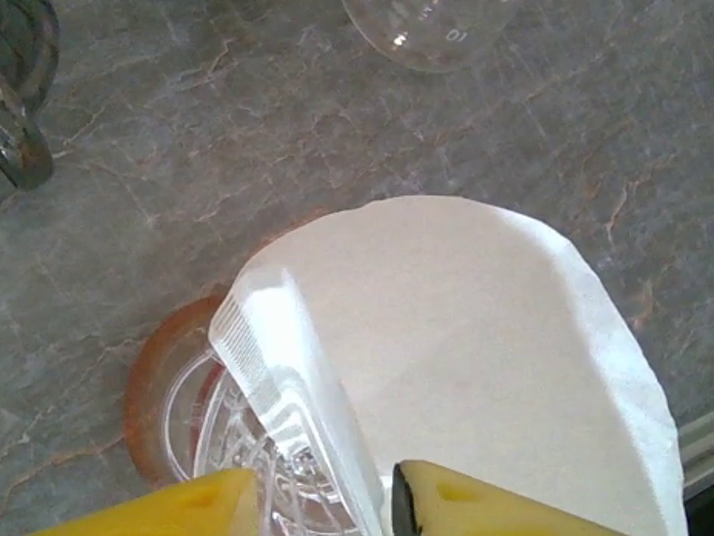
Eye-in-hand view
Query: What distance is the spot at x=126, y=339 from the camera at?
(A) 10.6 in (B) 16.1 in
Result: A
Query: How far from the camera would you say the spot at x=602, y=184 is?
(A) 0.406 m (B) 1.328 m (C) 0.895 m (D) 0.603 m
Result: A
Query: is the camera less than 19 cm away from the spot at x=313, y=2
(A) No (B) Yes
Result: A
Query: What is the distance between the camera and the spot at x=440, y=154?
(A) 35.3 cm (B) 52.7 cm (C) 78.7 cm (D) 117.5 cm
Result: A
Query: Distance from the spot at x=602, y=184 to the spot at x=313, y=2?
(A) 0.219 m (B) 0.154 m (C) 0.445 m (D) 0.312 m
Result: A
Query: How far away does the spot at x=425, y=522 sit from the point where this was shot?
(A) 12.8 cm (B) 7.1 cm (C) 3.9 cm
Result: B
